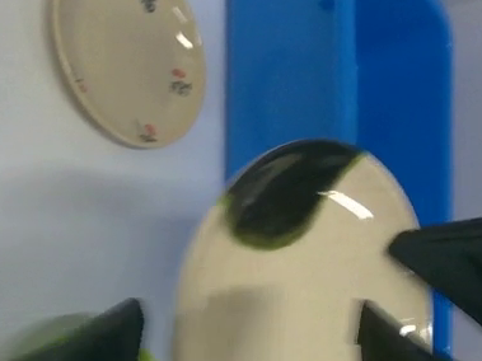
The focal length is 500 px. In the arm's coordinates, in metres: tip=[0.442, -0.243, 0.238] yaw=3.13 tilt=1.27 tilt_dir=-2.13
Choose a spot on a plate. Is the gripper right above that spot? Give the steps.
Plate: at (293, 323)
Going straight down, the gripper lands at: (189, 305)
Error right in the image ≈ 0.047 m
Error up in the image ≈ -0.007 m
Image right, in the arm's axes = (cos(yaw), sin(yaw)) = (cos(3.13), sin(3.13)) = (-1.000, 0.012)
Image up, in the arm's axes = (-sin(yaw), cos(yaw)) = (-0.012, -1.000)
Move = error right * image right + error up * image up = 0.047 * (-1.000, 0.012) + (-0.007) * (-0.012, -1.000) = (-0.047, 0.008) m
Goal = tip + move = (0.442, -0.243) + (-0.047, 0.008) = (0.395, -0.235) m
Distance to move = sqrt((-0.047)^2 + 0.008^2) = 0.048 m
Lined up (within 0.02 m)? 0.048 >= 0.02, so no
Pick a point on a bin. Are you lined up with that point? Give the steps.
Bin: at (337, 57)
Going straight down, the gripper lands at: (189, 305)
Error right in the image ≈ 0.235 m
Error up in the image ≈ 0.189 m
Image right, in the arm's axes = (cos(yaw), sin(yaw)) = (cos(3.13), sin(3.13)) = (-1.000, 0.012)
Image up, in the arm's axes = (-sin(yaw), cos(yaw)) = (-0.012, -1.000)
Move = error right * image right + error up * image up = 0.235 * (-1.000, 0.012) + 0.189 * (-0.012, -1.000) = (-0.237, -0.186) m
Goal = tip + move = (0.442, -0.243) + (-0.237, -0.186) = (0.205, -0.429) m
Distance to move = sqrt((-0.237)^2 + (-0.186)^2) = 0.301 m
Lined up (within 0.02 m)? 0.301 >= 0.02, so no
